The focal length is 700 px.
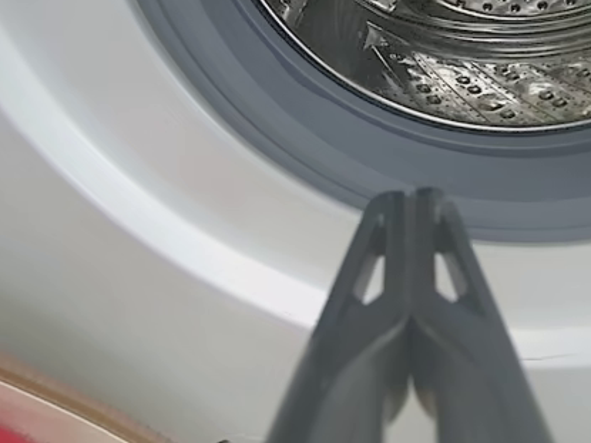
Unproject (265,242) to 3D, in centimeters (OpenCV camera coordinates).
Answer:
(-1.6, 1.2, 40.6)

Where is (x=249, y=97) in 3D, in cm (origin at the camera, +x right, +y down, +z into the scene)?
(-2.2, -5.9, 34.2)

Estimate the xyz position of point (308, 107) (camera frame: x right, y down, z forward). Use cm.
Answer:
(0.6, -5.9, 36.5)

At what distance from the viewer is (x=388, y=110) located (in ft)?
1.372

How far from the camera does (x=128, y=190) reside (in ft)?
1.300

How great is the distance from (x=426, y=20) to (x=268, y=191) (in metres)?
0.394

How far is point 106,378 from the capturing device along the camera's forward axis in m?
0.503

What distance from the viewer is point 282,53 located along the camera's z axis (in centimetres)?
39.6

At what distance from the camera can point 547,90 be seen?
0.628 m

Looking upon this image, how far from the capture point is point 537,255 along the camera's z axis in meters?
0.364

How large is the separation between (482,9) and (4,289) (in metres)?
0.487

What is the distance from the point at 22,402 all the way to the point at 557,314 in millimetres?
299

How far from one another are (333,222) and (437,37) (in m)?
0.381

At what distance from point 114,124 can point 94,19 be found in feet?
0.190

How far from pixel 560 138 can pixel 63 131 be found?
0.858ft

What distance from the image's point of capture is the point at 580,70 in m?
0.629

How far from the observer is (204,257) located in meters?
0.408

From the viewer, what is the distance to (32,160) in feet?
1.237
